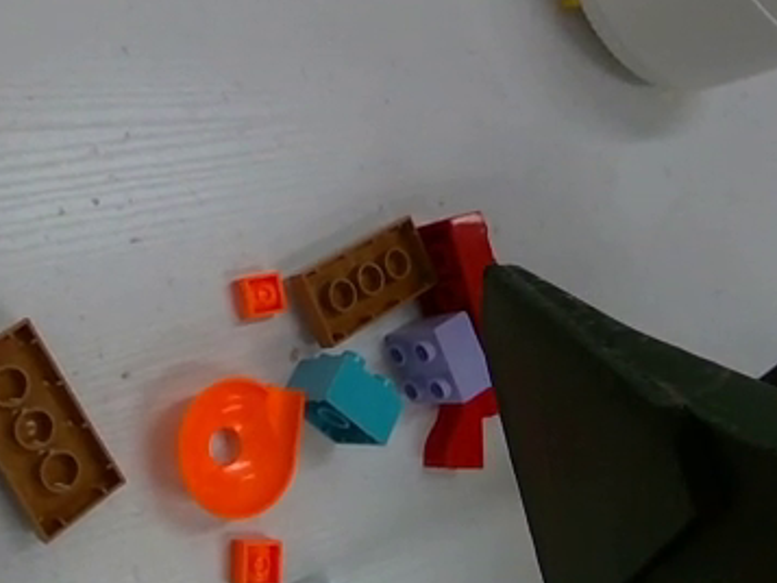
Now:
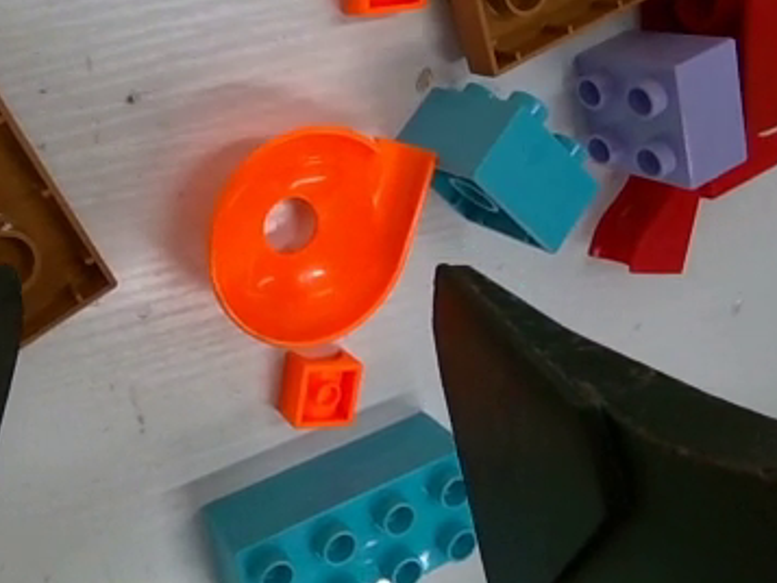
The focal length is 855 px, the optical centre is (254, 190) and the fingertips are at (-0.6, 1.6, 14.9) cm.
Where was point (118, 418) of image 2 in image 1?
out of view
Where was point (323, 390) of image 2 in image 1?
[258, 560]
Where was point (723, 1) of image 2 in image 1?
[457, 294]
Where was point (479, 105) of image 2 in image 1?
[326, 362]
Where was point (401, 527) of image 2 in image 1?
out of view
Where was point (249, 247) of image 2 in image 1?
[200, 458]
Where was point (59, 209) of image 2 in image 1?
[91, 434]
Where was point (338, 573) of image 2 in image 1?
out of view
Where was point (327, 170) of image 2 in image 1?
[242, 405]
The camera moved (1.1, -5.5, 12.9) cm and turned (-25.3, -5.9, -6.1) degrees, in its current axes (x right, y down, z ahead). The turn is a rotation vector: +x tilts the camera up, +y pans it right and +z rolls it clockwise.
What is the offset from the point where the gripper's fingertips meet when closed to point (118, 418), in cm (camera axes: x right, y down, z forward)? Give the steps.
In image 1: out of view, so can't triangulate
Depth by eye ≈ 18.8 cm
Right of the camera = (x − centre x) × depth ÷ focal length = (118 − 254) × 18.8 ÷ 855 = -3.0 cm
Down from the camera = (y − centre y) × depth ÷ focal length = (418 − 190) × 18.8 ÷ 855 = 5.0 cm
From the fingertips = (right, down, depth) − fingertips = (-3.0, 5.0, 18.8) − (-0.6, 1.6, 14.9) = (-2.4, 3.4, 3.9) cm
Is that point where the fingertips would close? no
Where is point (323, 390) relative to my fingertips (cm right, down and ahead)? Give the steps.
In image 1: (258, 560)
Lens distortion: small
Without the rotation = (258, 560) rotated by (25.3, 5.9, 6.1) degrees = (327, 166)
Parallax in y = 166 − 390 = -224 px
Pixels from centre = 166 − 190 = -24 px
Depth = (focal length × move down − pixels from centre × move ahead) ÷ parallax = (855 × (-5.5) − (-24) × 12.9) ÷ (-224) = (-4702.5 − (-309.6)) ÷ (-224) = -4392.9 ÷ (-224) = 19.6 cm
Right of the camera = (x − centre x) × depth ÷ focal length = (323 − 254) × 19.6 ÷ 855 = 1.6 cm
Down from the camera = (y − centre y) × depth ÷ focal length = (390 − 190) × 19.6 ÷ 855 = 4.6 cm
From the fingertips = (right, down, depth) − fingertips = (1.6, 4.6, 19.6) − (-0.6, 1.6, 14.9) = (2.2, 3.0, 4.7) cm
Is that point where the fingertips would close? no
